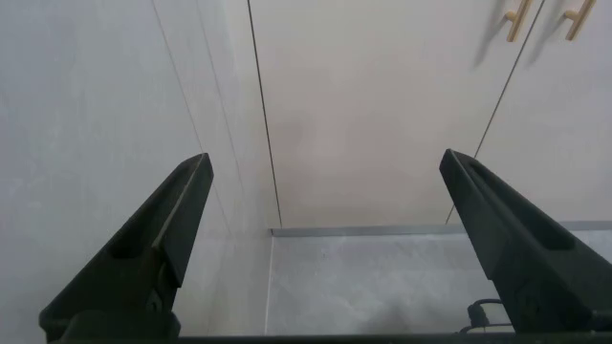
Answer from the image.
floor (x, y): x=382, y=277
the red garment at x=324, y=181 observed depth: no red garment in this image
